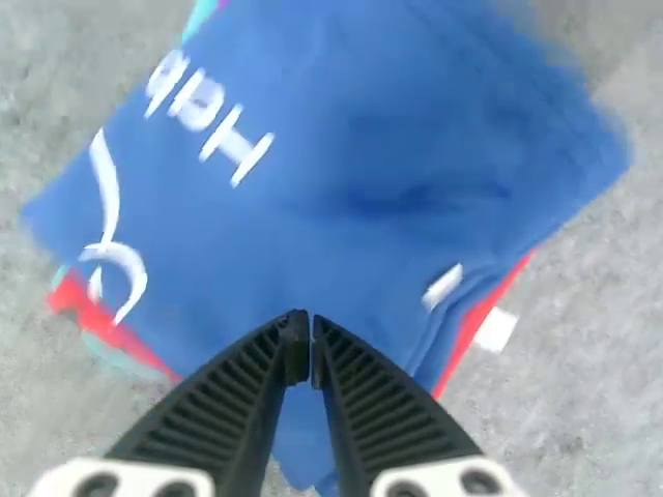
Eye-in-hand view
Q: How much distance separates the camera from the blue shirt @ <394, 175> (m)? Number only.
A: 0.198
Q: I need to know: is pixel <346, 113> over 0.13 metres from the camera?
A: Yes
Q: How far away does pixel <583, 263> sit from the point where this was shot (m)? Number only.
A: 0.237
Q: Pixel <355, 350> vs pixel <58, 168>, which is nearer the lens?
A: pixel <355, 350>
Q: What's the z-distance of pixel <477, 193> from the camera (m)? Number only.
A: 0.199
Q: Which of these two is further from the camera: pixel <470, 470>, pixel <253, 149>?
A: pixel <253, 149>
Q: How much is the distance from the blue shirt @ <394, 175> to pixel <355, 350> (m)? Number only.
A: 0.102
